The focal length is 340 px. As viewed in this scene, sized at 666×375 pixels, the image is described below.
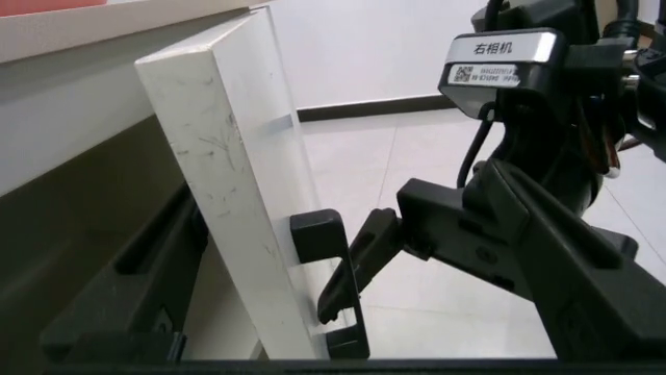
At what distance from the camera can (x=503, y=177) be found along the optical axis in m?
0.116
